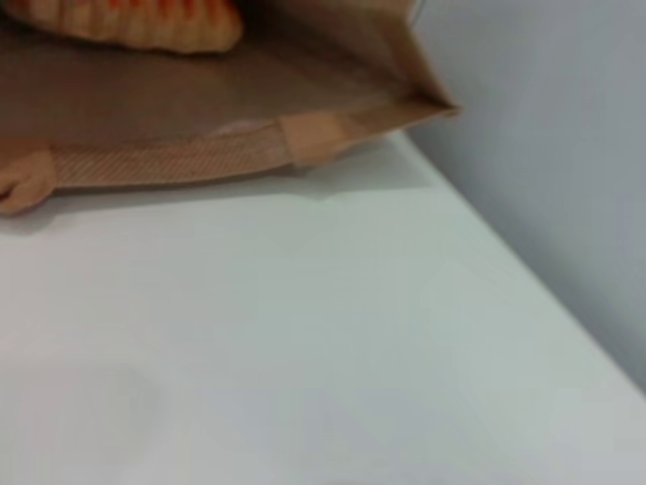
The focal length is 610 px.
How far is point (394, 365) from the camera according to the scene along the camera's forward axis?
32.6cm

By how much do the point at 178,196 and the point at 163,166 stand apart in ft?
0.065

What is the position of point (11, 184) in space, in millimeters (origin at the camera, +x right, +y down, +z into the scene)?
(-161, -30, 312)

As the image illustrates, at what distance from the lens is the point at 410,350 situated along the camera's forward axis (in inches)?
13.35

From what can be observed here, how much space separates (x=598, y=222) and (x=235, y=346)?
28.8cm

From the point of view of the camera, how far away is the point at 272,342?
1.012 ft

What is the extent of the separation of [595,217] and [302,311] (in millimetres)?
244

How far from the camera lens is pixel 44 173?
325 millimetres

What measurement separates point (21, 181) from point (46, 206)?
0.018 metres

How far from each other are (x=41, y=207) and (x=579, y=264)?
14.31 inches

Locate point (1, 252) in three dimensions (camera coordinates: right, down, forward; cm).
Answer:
(-15.6, 0.4, 29.4)

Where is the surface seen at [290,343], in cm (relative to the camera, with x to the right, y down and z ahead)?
(-2.0, 5.1, 31.2)

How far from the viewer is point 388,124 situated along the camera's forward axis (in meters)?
0.422

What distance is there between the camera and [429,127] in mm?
577

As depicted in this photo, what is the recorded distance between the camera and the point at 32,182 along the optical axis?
0.318 metres

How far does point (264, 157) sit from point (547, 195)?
0.227 meters

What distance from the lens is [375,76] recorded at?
45.6 cm

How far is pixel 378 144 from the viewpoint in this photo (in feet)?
1.651
